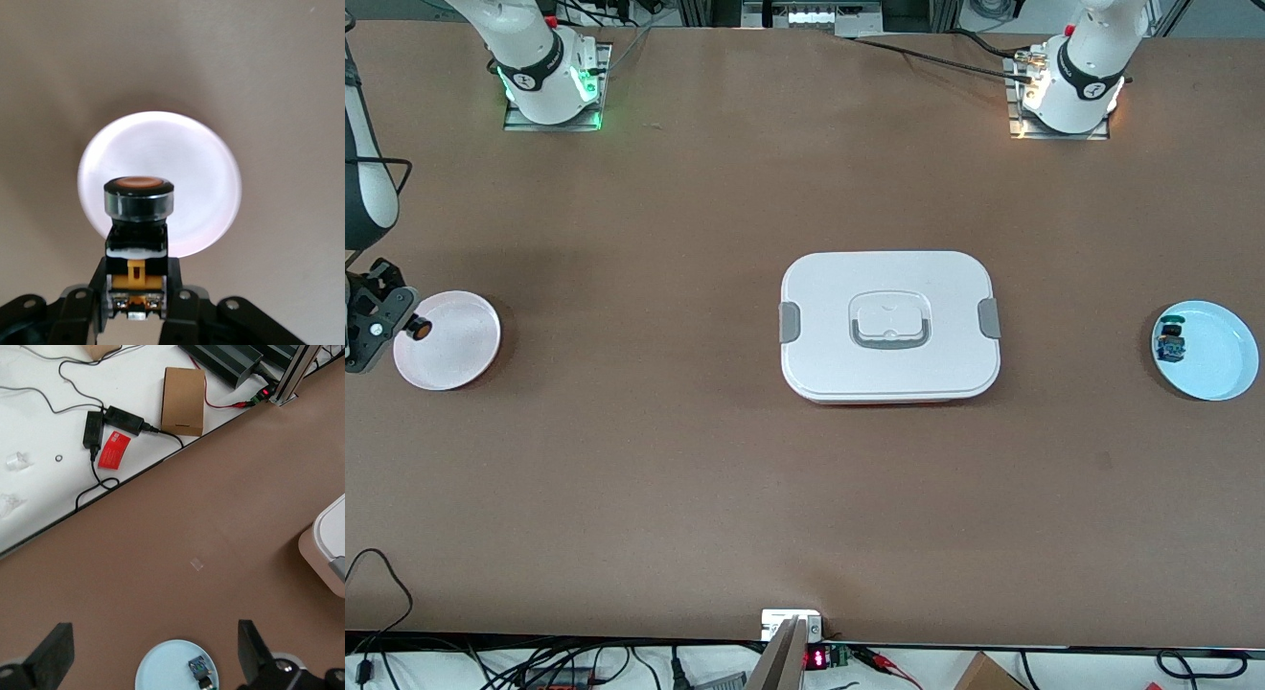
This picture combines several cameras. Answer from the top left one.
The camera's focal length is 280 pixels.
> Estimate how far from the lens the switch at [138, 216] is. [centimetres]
About 12.8 centimetres
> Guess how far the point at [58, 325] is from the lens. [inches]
About 3.6 inches
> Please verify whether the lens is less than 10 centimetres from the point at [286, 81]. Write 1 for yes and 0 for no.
0
